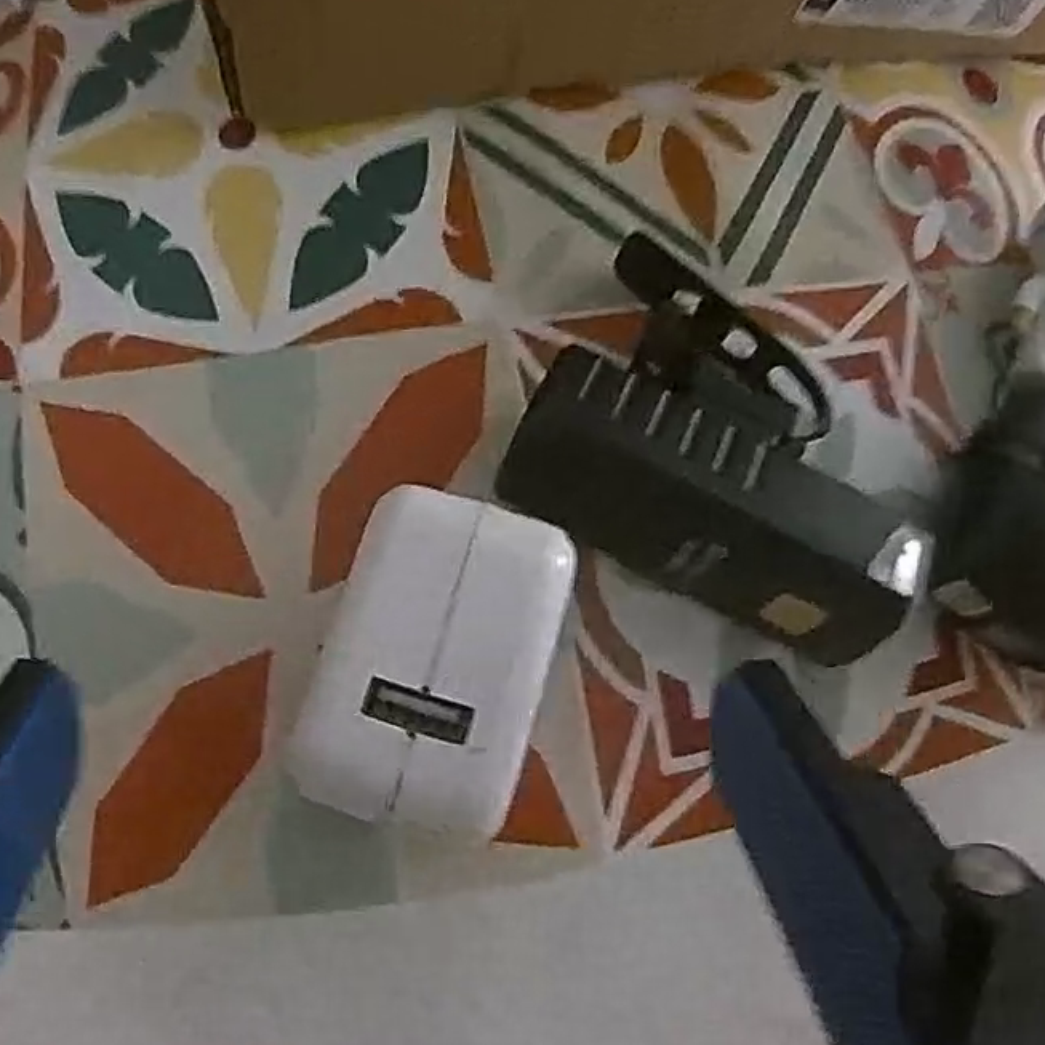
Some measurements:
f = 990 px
(1) To tow the black charger block near <708, 528> toward the nearer side edge of the picture, do you pull it right?
Solution: yes
(2) If the white USB adapter stays put and the black charger block near <708, 528> is nudged sideways toward it, is the black charger block near <708, 528> nudged left or right?
Solution: left
